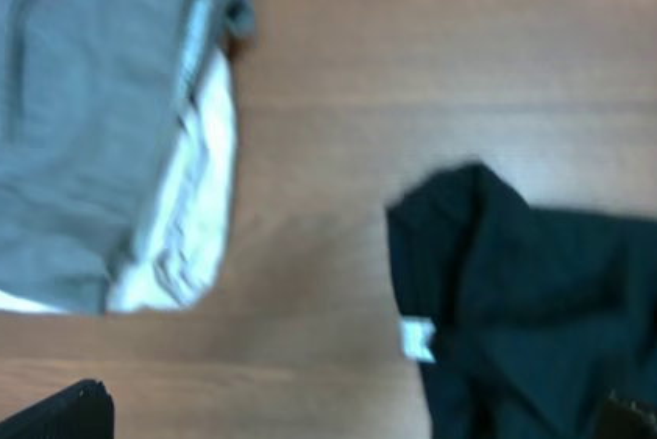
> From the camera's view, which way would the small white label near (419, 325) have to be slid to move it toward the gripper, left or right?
left
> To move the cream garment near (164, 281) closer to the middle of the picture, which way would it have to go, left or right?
right
